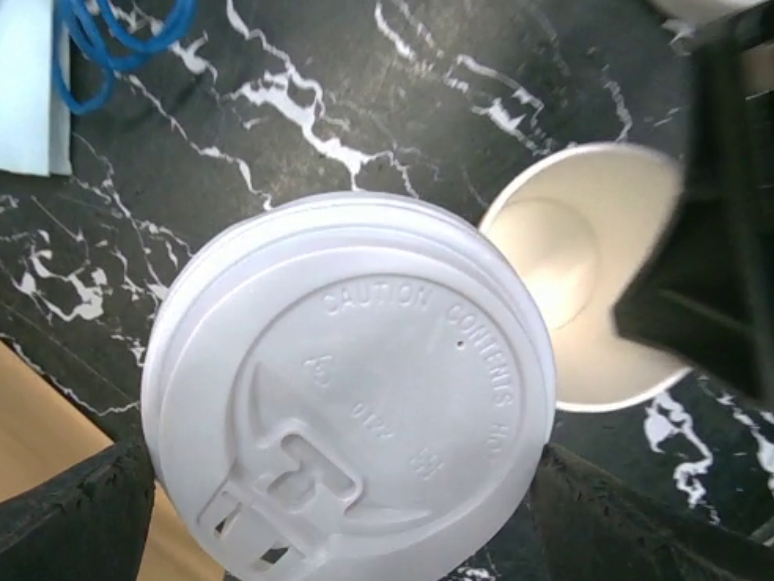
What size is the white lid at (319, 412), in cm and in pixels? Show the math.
True size ≈ 7.8 cm
Opposite edges: (176, 506), (520, 283)
Size in the image = √((520 - 176)² + (506 - 283)²) = 410 px
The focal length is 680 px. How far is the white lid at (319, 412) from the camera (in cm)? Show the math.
Depth = focal length × true size / size in the image = 680 × 7.8 / 410 = 12.9 cm
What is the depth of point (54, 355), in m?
0.323
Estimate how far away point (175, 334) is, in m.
0.124
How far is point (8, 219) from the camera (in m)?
0.310
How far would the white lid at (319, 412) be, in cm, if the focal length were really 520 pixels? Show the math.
Depth = focal length × true size / size in the image = 520 × 7.8 / 410 = 9.9 cm
